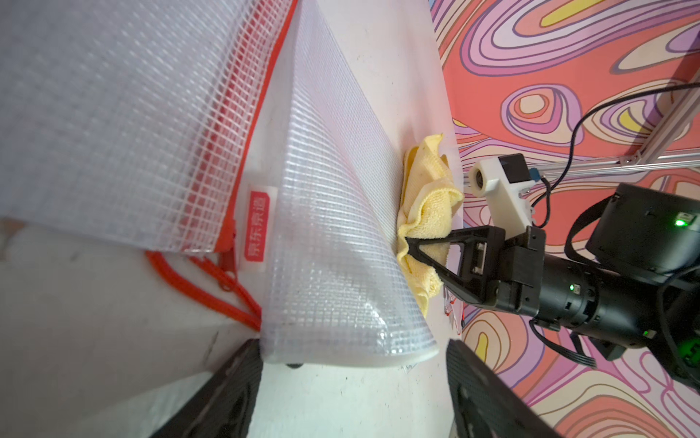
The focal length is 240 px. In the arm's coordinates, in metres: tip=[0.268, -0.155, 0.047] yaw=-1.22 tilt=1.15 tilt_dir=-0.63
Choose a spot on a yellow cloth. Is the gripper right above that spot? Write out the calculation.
Yellow cloth: at (427, 197)
Going straight down, the gripper lands at: (345, 352)
Gap right in the image ≈ 0.130 m
Gap up in the image ≈ 0.073 m
Image right, in the arm's axes = (cos(yaw), sin(yaw)) = (cos(-1.22), sin(-1.22)) = (0.344, -0.939)
Image up, in the arm's axes = (-sin(yaw), cos(yaw)) = (0.939, 0.344)
Move = gap right × image right + gap up × image up = 0.130 × (0.344, -0.939) + 0.073 × (0.939, 0.344) = (0.113, -0.097) m
Goal = tip + move = (0.268, -0.155) + (0.113, -0.097) = (0.381, -0.252) m
Length of the move = √(0.113² + (-0.097)²) = 0.149 m
Lined up (within 0.02 m)? 0.149 ≥ 0.02, so no
